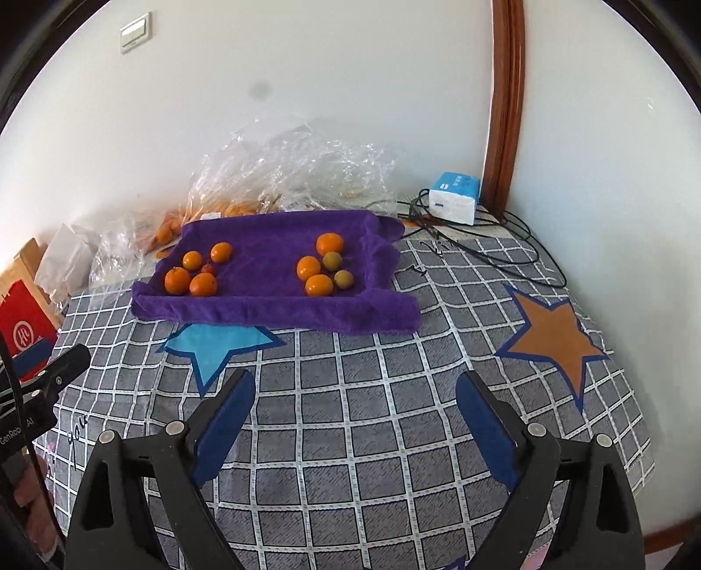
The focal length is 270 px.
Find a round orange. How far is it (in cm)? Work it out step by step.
Location: (327, 242)
Edges: (315, 246), (343, 241)
Apparent size = √((343 - 315)² + (246 - 241)²) = 28 px
Physical size ≈ 4.0 cm
Distance from the camera = focal length · physical size / apparent size = 270 · 4.0 / 28 = 38.6 cm
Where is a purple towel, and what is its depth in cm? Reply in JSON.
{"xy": [351, 311], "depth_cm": 28.2}
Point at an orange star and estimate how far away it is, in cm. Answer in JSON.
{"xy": [551, 335], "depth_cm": 27.2}
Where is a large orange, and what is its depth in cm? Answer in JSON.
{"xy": [203, 286], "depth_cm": 31.7}
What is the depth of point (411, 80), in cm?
41.2
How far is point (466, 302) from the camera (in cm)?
31.8
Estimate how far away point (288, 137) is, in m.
0.458
